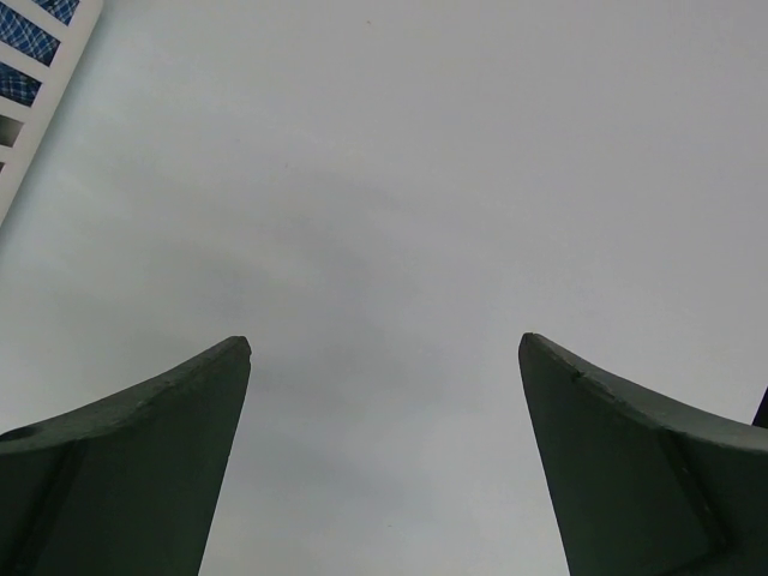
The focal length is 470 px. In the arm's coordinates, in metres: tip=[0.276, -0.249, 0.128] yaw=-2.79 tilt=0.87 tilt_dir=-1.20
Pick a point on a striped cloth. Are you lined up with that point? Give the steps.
Striped cloth: at (28, 84)
Spot straight below the gripper: (391, 318)
Error right in the image ≈ -0.176 m
Error up in the image ≈ 0.118 m
Image right, in the arm's axes = (cos(yaw), sin(yaw)) = (cos(-2.79), sin(-2.79)) = (-0.939, -0.344)
Image up, in the arm's axes = (-sin(yaw), cos(yaw)) = (0.344, -0.939)
Move = error right × image right + error up × image up = -0.176 × (-0.939, -0.344) + 0.118 × (0.344, -0.939) = (0.206, -0.050) m
New position = tip + move = (0.276, -0.249) + (0.206, -0.050) = (0.482, -0.299) m
Distance to move = √(0.206² + (-0.050)²) = 0.212 m
Lined up (within 0.02 m)? 0.212 ≥ 0.02, so no
